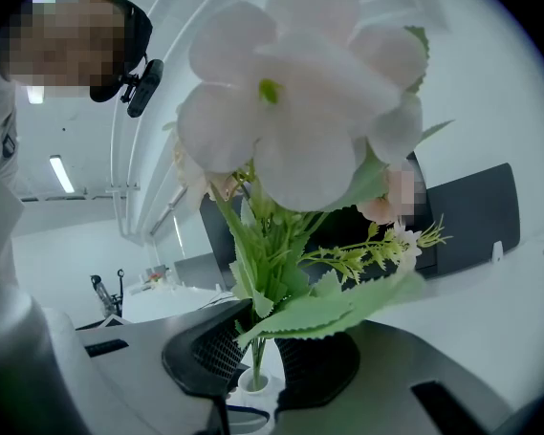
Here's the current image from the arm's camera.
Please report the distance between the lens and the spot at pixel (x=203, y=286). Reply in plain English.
From the viewpoint of this photo, the spot at pixel (x=203, y=286) is 86.5 cm away.

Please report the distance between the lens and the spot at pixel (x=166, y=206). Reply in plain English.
From the viewpoint of this photo, the spot at pixel (x=166, y=206) is 171.6 cm away.

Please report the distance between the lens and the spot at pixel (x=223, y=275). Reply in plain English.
From the viewpoint of this photo, the spot at pixel (x=223, y=275) is 48.4 cm away.

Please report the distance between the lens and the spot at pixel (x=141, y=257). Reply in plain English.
From the viewpoint of this photo, the spot at pixel (x=141, y=257) is 235.7 cm away.

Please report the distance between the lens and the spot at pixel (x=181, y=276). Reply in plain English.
From the viewpoint of this photo, the spot at pixel (x=181, y=276) is 106.4 cm away.

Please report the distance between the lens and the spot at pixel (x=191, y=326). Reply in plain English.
From the viewpoint of this photo, the spot at pixel (x=191, y=326) is 5.4 cm away.

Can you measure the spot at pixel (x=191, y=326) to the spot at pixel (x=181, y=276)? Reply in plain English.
The spot at pixel (x=181, y=276) lies at a distance from the spot at pixel (x=191, y=326) of about 134.0 cm.

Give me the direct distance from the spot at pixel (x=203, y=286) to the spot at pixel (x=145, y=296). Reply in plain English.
The vector from the spot at pixel (x=203, y=286) to the spot at pixel (x=145, y=296) has a length of 78.4 cm.

